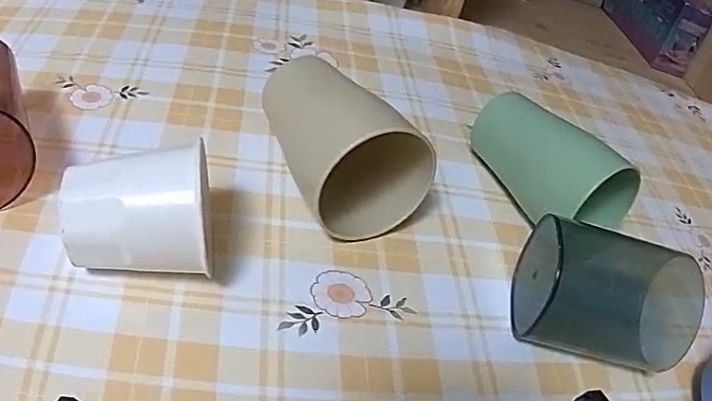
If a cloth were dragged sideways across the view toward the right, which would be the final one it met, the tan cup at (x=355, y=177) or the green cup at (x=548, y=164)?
the green cup
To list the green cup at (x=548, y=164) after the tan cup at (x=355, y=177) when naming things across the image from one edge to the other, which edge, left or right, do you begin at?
left
